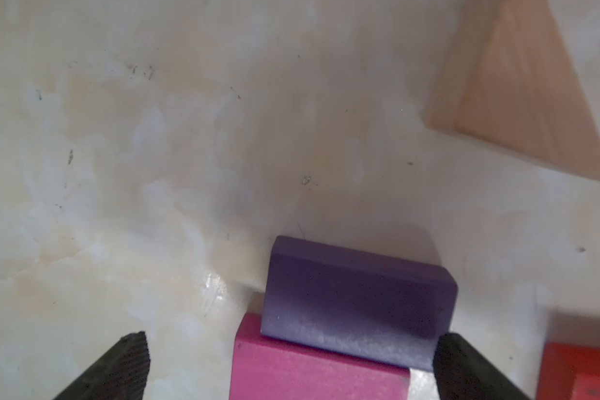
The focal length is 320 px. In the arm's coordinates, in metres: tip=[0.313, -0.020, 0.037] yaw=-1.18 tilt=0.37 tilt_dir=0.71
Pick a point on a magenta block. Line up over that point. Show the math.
Magenta block: at (315, 391)
Where the gripper would land: (290, 324)
Gap right in the picture ≈ 0.009 m
Gap up in the picture ≈ -0.023 m
Picture right, in the arm's axes = (cos(yaw), sin(yaw)) = (cos(-1.18), sin(-1.18)) = (0.381, -0.925)
Picture up, in the arm's axes = (-sin(yaw), cos(yaw)) = (0.925, 0.381)
Move = gap right * picture right + gap up * picture up = 0.009 * (0.381, -0.925) + (-0.023) * (0.925, 0.381) = (-0.018, -0.017) m
Goal = tip + move = (0.313, -0.020) + (-0.018, -0.017) = (0.295, -0.037) m
Distance to move = sqrt((-0.018)^2 + (-0.017)^2) = 0.025 m
Lined up to begin with (within 0.02 m)? 0.025 >= 0.02, so no
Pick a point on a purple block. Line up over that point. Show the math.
Purple block: at (357, 309)
Where the gripper would land: (290, 324)
Gap right in the picture ≈ 0.022 m
Gap up in the picture ≈ 0.006 m
Picture right, in the arm's axes = (cos(yaw), sin(yaw)) = (cos(-1.18), sin(-1.18)) = (0.381, -0.925)
Picture up, in the arm's axes = (-sin(yaw), cos(yaw)) = (0.925, 0.381)
Move = gap right * picture right + gap up * picture up = 0.022 * (0.381, -0.925) + 0.006 * (0.925, 0.381) = (0.014, -0.018) m
Goal = tip + move = (0.313, -0.020) + (0.014, -0.018) = (0.327, -0.038) m
Distance to move = sqrt(0.014^2 + (-0.018)^2) = 0.023 m
Lined up to begin with (within 0.02 m)? 0.023 >= 0.02, so no
